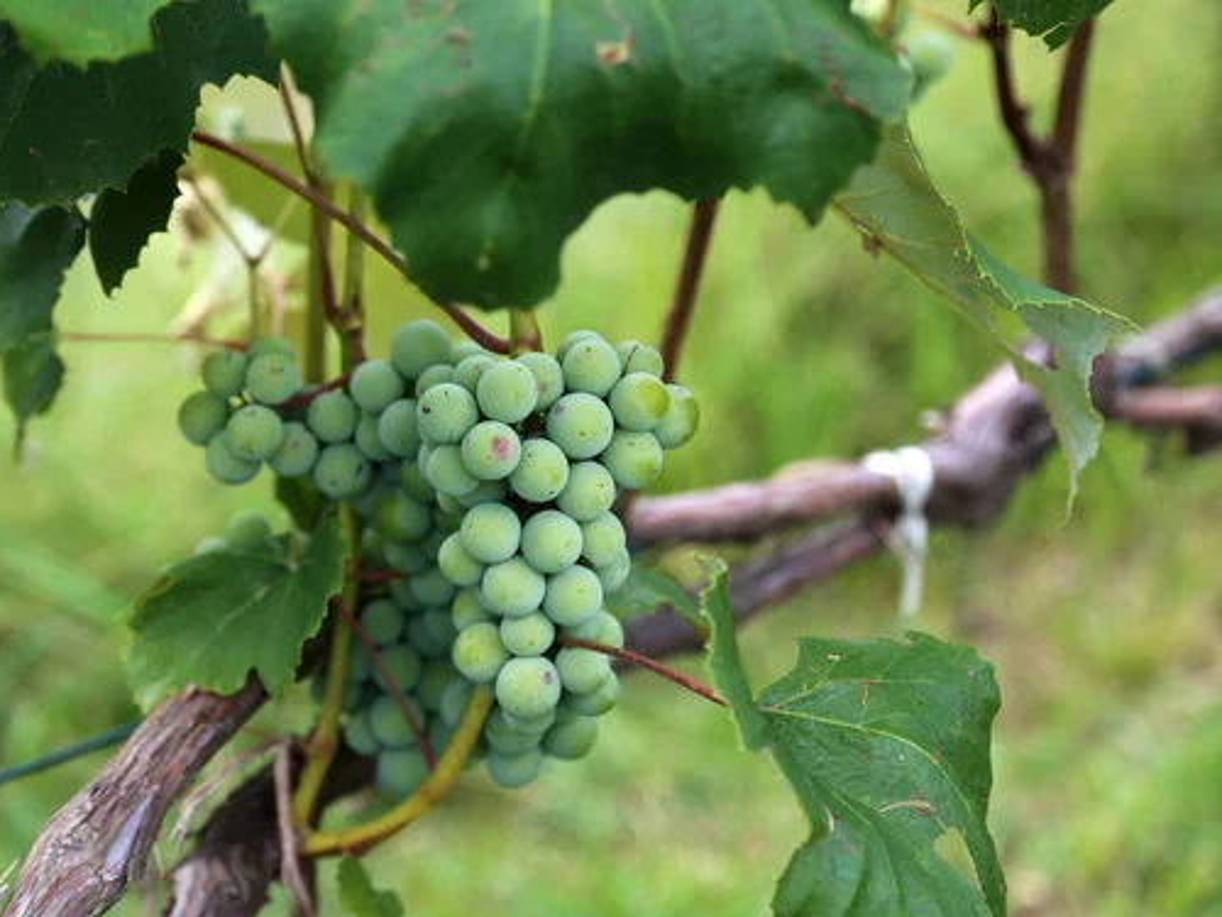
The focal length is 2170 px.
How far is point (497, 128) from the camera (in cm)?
37.0
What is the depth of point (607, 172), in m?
0.38
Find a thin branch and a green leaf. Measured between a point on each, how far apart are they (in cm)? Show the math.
Thin branch: pixel (353, 228), depth ≈ 47.4 cm
Green leaf: pixel (983, 289), depth ≈ 46.6 cm
Offset in the image plane ≈ 13.7 cm
Depth offset = 47.4 − 46.6 = 0.8 cm
Straight-line distance = √(offset in the image plane² + depth offset²) = √(13.7² + 0.8²) = 13.7 cm
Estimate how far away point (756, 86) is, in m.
0.38
